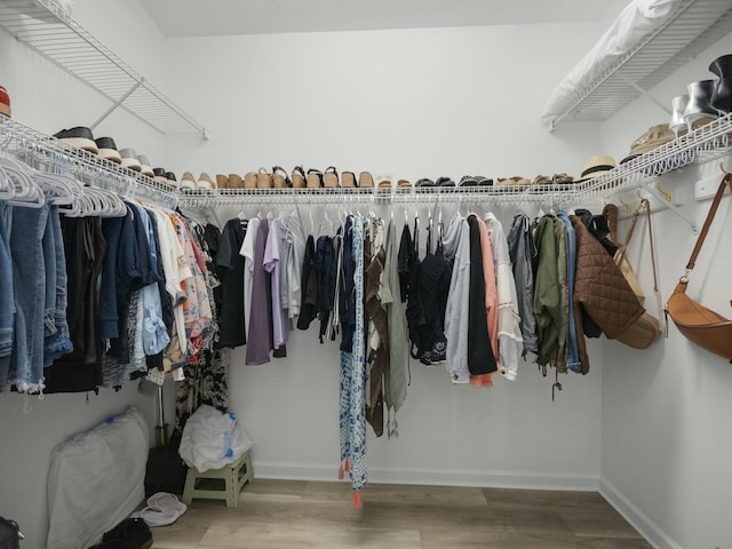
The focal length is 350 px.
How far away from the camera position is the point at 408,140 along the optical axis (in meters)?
2.36

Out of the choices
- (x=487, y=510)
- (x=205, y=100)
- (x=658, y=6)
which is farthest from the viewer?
(x=205, y=100)

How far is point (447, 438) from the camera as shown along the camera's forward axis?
2.32 meters

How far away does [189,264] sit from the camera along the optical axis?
1.60 meters

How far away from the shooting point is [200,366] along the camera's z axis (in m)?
2.30

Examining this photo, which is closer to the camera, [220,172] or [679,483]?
[679,483]

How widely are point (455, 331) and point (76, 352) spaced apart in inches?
59.5

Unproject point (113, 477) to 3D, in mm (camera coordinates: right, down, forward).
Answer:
(-1318, 1061, 1832)

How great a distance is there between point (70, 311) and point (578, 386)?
8.79ft

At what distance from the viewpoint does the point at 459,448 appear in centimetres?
232

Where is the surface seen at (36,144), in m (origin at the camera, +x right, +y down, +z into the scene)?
(-1.11, -0.44, 1.18)

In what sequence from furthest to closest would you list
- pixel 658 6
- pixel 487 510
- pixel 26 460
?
pixel 487 510 → pixel 26 460 → pixel 658 6

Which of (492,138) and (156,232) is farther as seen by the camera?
(492,138)

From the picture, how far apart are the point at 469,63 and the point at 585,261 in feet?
5.13

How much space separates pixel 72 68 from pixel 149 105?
465 mm

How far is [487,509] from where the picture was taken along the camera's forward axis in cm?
205

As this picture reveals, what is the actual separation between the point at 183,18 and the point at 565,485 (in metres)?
3.94

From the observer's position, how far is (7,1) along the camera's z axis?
1.22 meters

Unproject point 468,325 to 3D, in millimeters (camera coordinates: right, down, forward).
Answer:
(496, 246, 1697)

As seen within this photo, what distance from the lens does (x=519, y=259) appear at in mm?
1815

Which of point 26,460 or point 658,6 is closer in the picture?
point 658,6

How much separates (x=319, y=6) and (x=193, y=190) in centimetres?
141

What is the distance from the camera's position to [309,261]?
1.99 m
